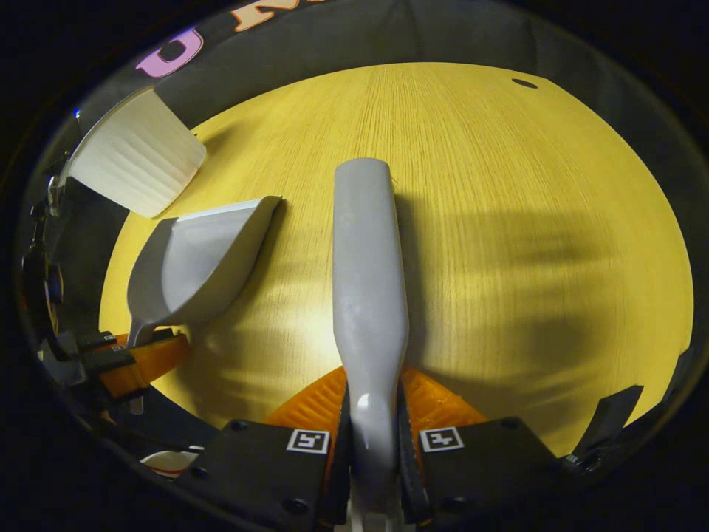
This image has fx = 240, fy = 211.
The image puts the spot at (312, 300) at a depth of 16 cm.
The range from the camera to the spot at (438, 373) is 12 cm.
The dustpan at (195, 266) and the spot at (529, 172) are 32 cm apart.
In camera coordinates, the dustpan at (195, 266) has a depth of 20 cm.
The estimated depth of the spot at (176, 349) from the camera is 15 cm.
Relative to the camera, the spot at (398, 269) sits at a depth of 10 cm.
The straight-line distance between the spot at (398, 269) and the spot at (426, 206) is 8 cm.
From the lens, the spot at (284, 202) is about 20 cm away.
